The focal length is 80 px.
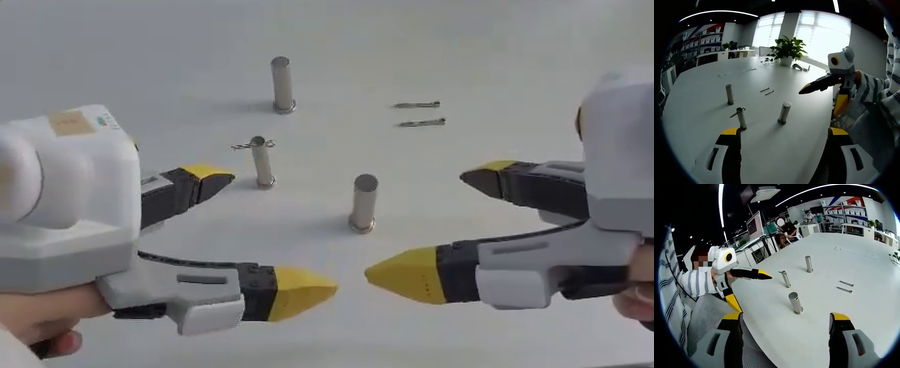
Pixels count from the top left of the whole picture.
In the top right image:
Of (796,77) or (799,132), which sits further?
(796,77)

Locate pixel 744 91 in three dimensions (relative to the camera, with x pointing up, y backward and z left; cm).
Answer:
(1.0, -30.5, 15.4)

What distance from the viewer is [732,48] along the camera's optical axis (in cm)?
257.6

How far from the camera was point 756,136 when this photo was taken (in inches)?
6.41

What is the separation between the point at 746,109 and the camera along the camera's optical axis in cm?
22.7

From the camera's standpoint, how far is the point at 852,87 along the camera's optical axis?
0.14 meters

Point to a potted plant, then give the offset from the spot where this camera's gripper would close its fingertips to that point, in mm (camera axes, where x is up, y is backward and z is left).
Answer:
(786, 50), offset (524, -658, -30)

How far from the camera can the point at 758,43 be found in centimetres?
326.2

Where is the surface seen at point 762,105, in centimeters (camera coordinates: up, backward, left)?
(-3.8, -26.2, 6.6)

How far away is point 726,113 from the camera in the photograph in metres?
0.19

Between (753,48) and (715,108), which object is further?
(753,48)

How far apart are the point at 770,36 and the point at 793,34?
1162 mm

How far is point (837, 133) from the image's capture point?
7.7 centimetres

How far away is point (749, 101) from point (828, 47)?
8.201ft

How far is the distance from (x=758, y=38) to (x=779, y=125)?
4226 mm

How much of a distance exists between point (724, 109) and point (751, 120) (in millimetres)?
101

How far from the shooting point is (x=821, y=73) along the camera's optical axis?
1057mm

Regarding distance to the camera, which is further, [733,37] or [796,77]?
[733,37]
